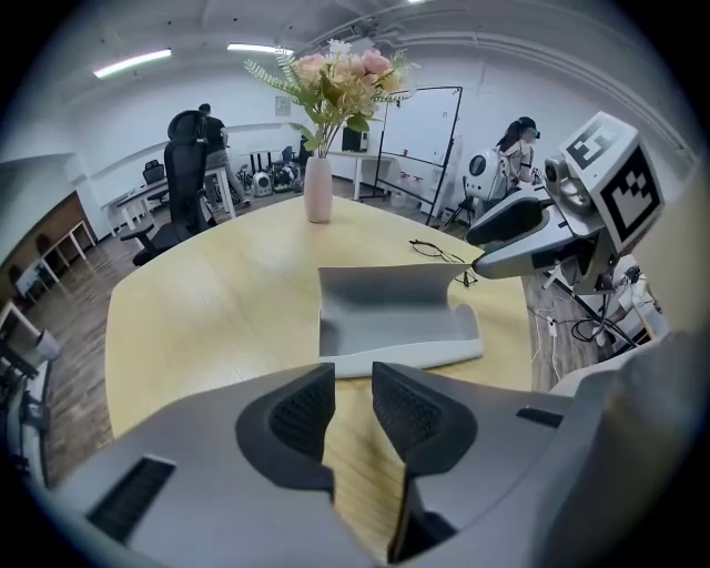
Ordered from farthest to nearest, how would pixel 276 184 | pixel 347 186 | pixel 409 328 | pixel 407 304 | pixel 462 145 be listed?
pixel 347 186
pixel 276 184
pixel 462 145
pixel 407 304
pixel 409 328

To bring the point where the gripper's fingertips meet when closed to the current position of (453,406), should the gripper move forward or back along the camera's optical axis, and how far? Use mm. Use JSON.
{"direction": "back", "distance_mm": 60}

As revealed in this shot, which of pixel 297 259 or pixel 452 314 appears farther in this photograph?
pixel 297 259

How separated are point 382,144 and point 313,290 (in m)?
3.059

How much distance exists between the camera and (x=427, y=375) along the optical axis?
0.268 ft

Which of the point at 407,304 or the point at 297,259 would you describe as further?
the point at 297,259

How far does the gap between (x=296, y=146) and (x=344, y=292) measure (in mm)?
5650

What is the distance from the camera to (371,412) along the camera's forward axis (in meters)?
0.118

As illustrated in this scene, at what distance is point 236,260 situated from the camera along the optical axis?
243 millimetres

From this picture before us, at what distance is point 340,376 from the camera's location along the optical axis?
0.133m

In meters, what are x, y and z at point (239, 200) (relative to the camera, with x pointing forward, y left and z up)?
(2.527, 2.080, 1.443)

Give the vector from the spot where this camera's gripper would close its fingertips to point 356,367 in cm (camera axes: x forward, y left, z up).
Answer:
(2.2, 0.6, -2.0)

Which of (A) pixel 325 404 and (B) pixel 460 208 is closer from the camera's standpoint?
(A) pixel 325 404

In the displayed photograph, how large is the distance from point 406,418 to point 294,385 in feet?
0.201

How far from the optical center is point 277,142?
3577 millimetres

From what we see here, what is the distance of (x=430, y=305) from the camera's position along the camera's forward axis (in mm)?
202

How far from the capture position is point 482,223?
0.571ft

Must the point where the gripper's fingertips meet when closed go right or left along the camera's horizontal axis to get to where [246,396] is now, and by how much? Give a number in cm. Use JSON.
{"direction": "left", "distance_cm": 5.6}

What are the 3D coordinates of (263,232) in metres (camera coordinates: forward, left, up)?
(0.311, 0.185, 0.097)

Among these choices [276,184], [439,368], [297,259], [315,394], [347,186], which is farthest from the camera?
[347,186]

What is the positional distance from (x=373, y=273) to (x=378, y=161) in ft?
10.333

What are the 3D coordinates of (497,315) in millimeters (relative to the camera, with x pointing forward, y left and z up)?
(200, -208, -52)

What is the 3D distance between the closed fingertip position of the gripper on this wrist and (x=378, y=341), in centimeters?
5.7

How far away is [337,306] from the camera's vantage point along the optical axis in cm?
19.0

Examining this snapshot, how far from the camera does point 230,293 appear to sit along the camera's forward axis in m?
0.194

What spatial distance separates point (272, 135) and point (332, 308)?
5496 mm

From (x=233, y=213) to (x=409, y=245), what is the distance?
2.265m
